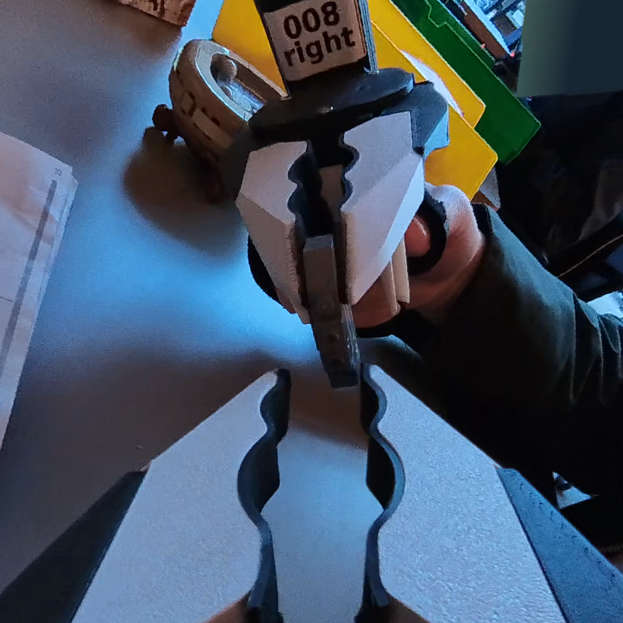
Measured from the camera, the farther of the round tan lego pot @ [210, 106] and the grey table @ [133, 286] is the round tan lego pot.
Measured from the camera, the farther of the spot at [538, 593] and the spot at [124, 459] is the spot at [124, 459].
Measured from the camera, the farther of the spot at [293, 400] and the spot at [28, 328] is the spot at [293, 400].
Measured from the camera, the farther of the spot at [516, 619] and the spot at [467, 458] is the spot at [467, 458].
